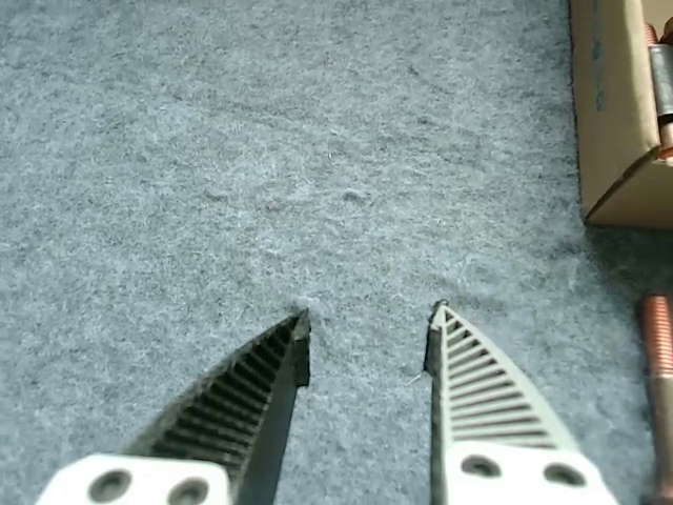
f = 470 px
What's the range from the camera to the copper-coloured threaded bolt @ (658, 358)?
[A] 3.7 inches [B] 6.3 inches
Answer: B
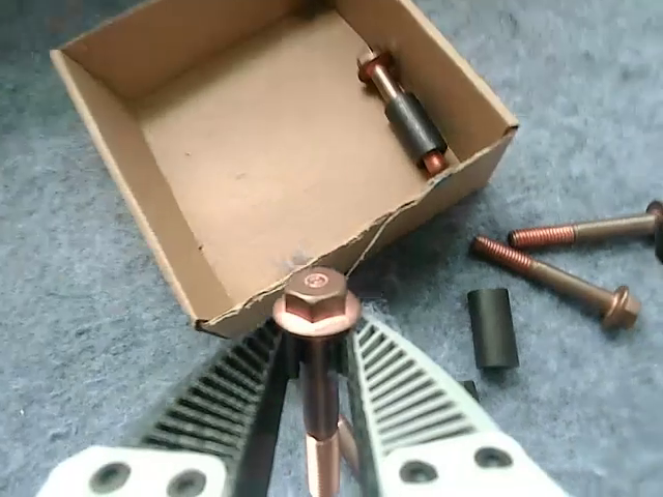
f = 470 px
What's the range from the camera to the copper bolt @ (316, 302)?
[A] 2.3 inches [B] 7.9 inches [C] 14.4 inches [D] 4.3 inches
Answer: D
